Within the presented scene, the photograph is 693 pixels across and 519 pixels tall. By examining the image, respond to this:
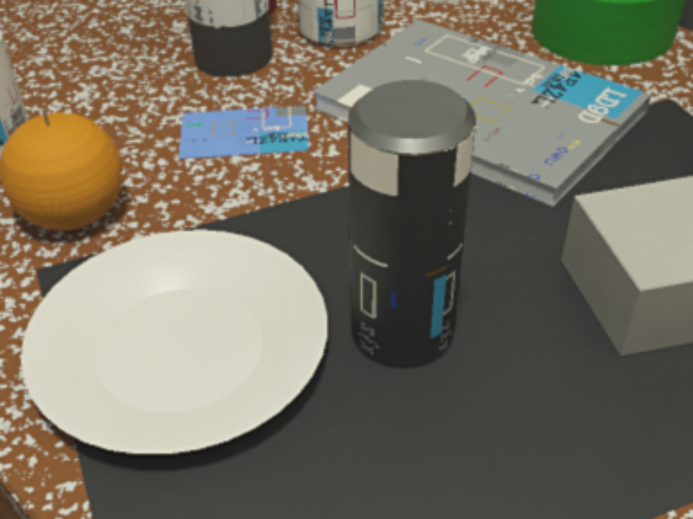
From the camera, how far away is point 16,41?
70.6cm

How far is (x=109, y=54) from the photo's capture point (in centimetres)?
68.7

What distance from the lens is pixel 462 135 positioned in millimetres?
361

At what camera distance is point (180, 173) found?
22.39 inches

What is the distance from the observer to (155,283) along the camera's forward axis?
1.578 feet

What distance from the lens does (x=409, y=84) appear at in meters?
0.386

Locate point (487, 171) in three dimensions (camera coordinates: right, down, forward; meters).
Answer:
(0.087, -0.054, 0.554)

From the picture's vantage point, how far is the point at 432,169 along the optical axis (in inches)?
14.23

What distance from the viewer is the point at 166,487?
0.390m

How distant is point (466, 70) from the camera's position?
2.059 ft
